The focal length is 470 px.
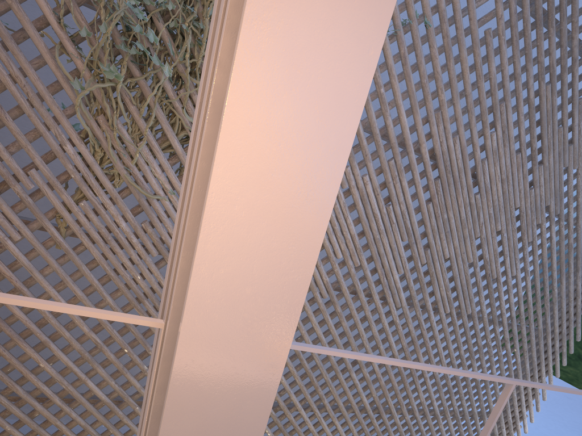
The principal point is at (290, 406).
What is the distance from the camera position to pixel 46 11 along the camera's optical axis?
4.93 feet

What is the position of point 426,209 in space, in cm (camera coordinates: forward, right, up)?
(254, 74, 106)

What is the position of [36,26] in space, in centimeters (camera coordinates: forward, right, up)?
(155, -85, 126)

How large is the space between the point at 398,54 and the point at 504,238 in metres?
1.27

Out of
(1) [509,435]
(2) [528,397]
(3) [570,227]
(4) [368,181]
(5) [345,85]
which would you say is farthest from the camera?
(1) [509,435]

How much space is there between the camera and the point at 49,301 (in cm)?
60

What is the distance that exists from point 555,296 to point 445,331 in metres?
1.03

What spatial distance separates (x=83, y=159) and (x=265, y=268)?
64.7 inches

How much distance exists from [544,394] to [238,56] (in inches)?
166

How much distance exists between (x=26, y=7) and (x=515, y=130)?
354 cm

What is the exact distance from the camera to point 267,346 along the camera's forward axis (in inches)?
24.3

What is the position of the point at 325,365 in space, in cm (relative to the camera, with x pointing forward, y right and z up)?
(432, 32, 37)

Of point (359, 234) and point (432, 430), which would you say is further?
point (432, 430)

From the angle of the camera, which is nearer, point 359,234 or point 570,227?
point 359,234

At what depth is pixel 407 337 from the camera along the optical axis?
3.02 metres

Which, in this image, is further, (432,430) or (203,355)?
(432,430)

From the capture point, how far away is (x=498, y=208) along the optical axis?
2756 millimetres

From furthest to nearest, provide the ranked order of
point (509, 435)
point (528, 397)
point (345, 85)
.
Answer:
1. point (509, 435)
2. point (528, 397)
3. point (345, 85)

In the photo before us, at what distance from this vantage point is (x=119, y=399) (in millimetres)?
2404

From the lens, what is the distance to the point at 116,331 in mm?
2110

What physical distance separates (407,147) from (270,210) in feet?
7.07

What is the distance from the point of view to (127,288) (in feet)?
6.70

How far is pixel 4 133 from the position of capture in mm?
2726
